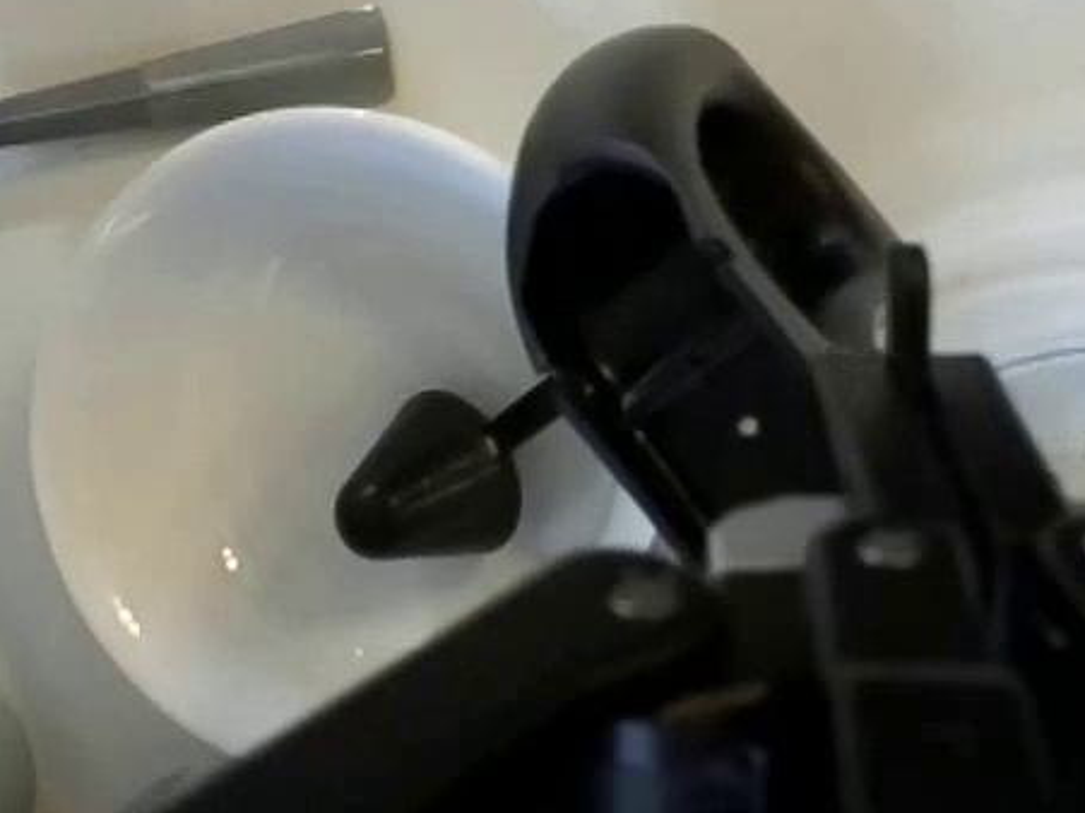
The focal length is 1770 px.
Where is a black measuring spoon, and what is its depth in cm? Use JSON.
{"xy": [431, 489], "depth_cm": 34.1}
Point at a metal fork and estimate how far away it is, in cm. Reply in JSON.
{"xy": [121, 104], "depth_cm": 37.7}
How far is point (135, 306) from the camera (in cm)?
36.2
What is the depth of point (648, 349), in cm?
21.9
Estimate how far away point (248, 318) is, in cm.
36.5
